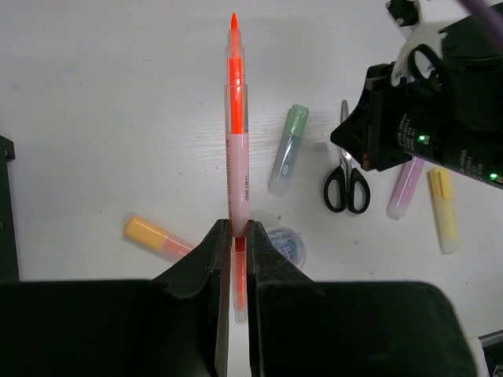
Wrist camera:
Suppose a camera move to centre the scissors is too large. Which side of centre will the scissors end up on, right or left?
=> left
Would tapping the scissors from the left move it closer to the middle of the image?
=> no
Which side of the green highlighter @ [297, 114] needs a block so the pink highlighter @ [413, 168] can't slide sideways into it, right or left, from the camera's view?
=> right
Which way, left or right in the camera's view, would the pink highlighter @ [413, 168] move if kicked on the side turned toward the green highlighter @ [297, 114]?
=> right
